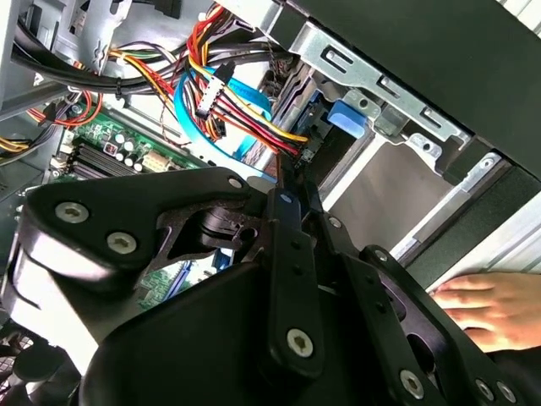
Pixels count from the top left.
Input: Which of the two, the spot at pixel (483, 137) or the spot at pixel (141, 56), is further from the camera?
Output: The spot at pixel (141, 56)
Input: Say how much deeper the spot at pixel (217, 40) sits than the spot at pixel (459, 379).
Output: 13.3 cm
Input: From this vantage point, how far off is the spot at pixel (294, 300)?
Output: 7.3 cm
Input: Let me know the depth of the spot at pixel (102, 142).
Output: 30.6 cm
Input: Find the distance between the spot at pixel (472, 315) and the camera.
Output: 35.7 cm
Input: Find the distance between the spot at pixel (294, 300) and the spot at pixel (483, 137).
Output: 11.0 cm
